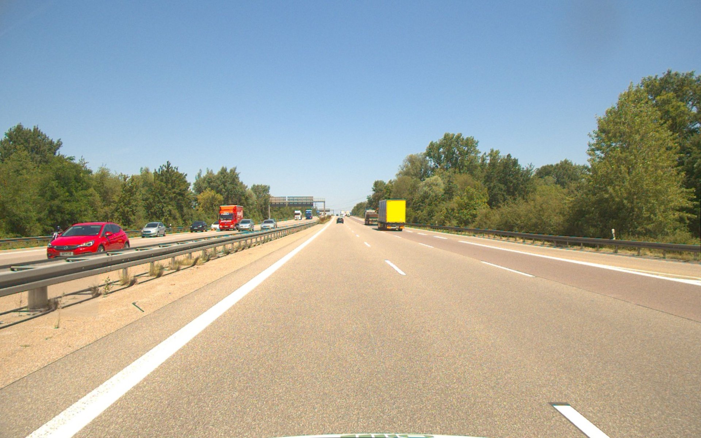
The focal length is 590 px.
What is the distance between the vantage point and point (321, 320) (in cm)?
899

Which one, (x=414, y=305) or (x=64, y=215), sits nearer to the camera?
(x=414, y=305)

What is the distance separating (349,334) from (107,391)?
340cm

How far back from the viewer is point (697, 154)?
50.9 meters

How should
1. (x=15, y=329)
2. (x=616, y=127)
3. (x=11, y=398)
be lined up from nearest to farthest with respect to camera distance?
(x=11, y=398)
(x=15, y=329)
(x=616, y=127)

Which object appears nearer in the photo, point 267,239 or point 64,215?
point 267,239

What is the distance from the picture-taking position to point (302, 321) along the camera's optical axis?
29.4ft

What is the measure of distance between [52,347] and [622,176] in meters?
35.8

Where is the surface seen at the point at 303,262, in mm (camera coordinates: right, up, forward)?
(-1837, -1571, 20399)

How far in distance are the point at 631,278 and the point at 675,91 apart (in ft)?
239

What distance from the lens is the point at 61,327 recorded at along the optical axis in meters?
8.23

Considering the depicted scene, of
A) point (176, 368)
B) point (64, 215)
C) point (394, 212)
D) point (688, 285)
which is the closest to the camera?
point (176, 368)

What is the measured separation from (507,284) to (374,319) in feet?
21.4

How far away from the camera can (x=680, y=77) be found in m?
79.0

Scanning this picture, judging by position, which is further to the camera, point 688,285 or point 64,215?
point 64,215

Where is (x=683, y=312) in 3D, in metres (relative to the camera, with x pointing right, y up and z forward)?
(5.68, -1.61, 10.23)

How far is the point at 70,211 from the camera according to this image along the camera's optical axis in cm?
6217

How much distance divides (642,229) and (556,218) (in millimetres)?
6609

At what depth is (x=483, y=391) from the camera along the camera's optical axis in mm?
5353

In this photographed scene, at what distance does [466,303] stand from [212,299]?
189 inches

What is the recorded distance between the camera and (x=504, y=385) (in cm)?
551

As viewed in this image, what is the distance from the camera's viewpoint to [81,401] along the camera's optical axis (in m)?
4.93

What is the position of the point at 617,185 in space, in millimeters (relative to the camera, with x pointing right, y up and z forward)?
(16398, 1800, 37011)
